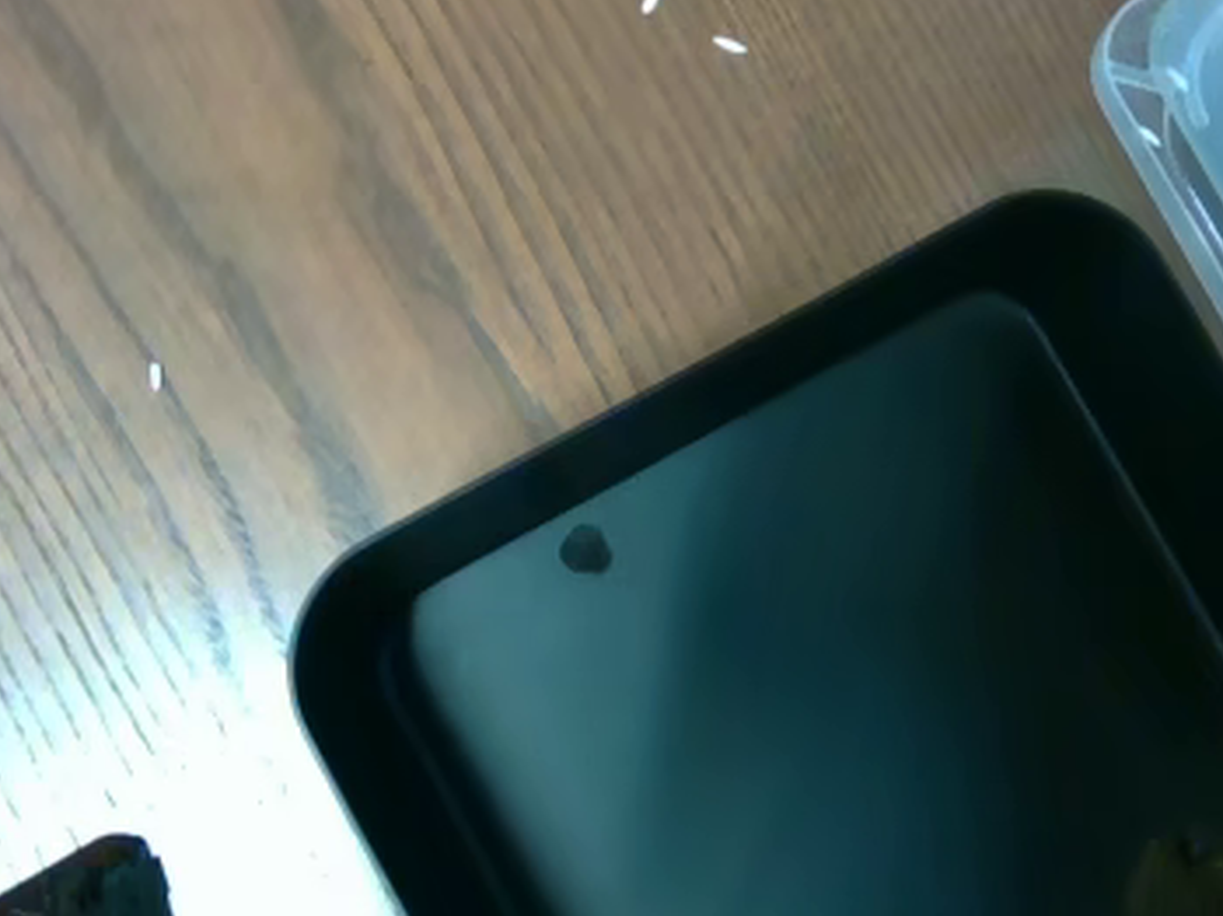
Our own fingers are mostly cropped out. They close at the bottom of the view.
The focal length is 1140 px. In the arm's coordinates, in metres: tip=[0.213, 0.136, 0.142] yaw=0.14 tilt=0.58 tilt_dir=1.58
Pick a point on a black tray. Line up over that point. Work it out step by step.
Black tray: at (780, 693)
Spot straight below the gripper: (578, 728)
Error right in the picture ≈ 0.045 m
Error up in the picture ≈ 0.008 m
Picture right, in the arm's axes = (cos(yaw), sin(yaw)) = (cos(0.14), sin(0.14)) = (0.990, 0.140)
Picture up, in the arm's axes = (-sin(yaw), cos(yaw)) = (-0.140, 0.990)
Move = error right × picture right + error up × picture up = 0.045 × (0.990, 0.140) + 0.008 × (-0.140, 0.990) = (0.043, 0.014) m
Target = tip + move = (0.213, 0.136) + (0.043, 0.014) = (0.256, 0.150) m
Distance to move = √(0.043² + 0.014²) = 0.045 m
Already lined up (within 0.02 m)? 0.045 ≥ 0.02, so no
